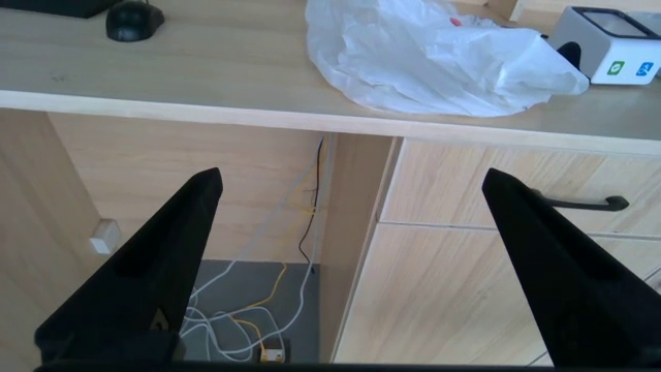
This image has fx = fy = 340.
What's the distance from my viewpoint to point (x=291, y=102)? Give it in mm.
About 319 millimeters from the camera.
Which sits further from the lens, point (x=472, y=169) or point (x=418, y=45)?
It's point (x=472, y=169).
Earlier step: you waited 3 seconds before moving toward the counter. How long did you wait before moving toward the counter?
You waited 3 seconds before moving toward the counter.
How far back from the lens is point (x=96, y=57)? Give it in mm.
About 358 millimeters from the camera.
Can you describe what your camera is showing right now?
Between two black gripper fingers, a light wooden counter holds a crumpled white plastic bag, a black mouse and a white payment device, with a drawer unit and tangled cables below.
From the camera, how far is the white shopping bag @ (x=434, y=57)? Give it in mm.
262 millimeters, roughly.
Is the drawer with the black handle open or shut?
The drawer is shut.
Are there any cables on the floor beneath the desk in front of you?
Yes, there are.
